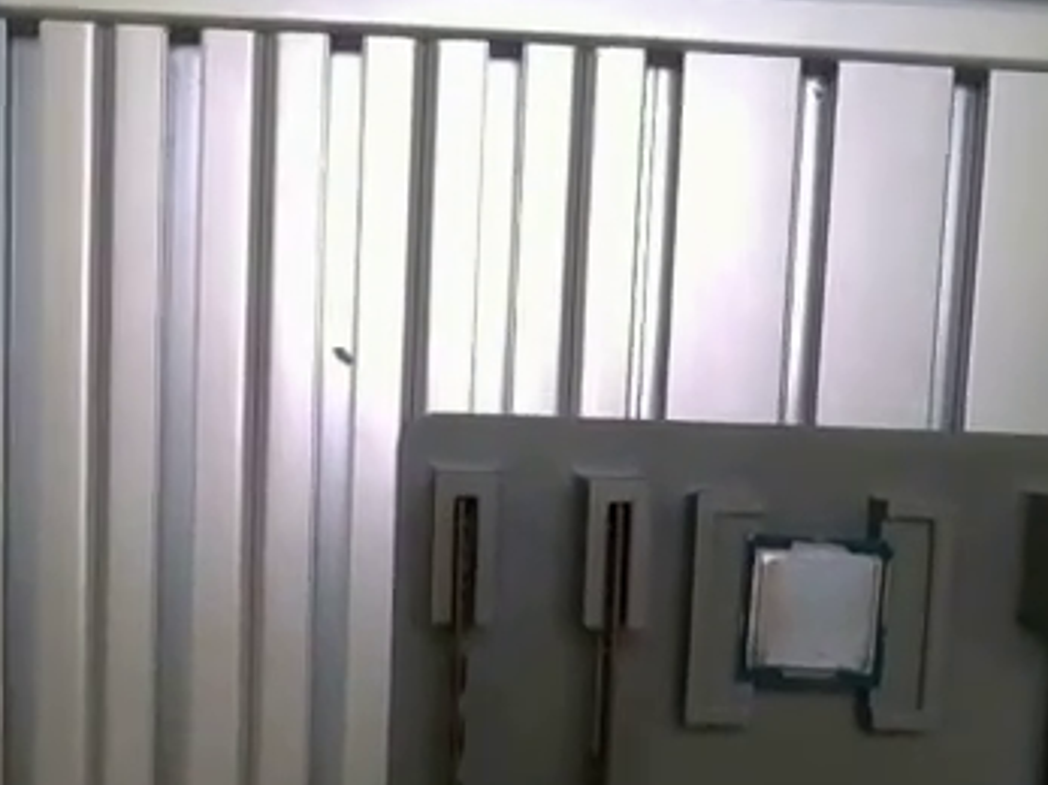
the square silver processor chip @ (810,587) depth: 0.293 m
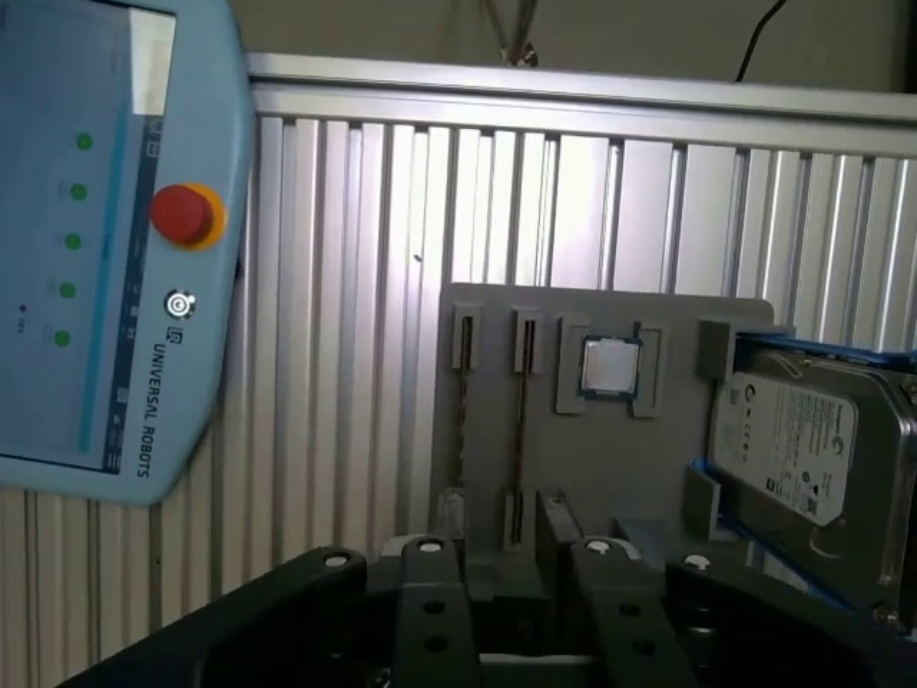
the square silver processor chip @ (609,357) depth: 0.338 m
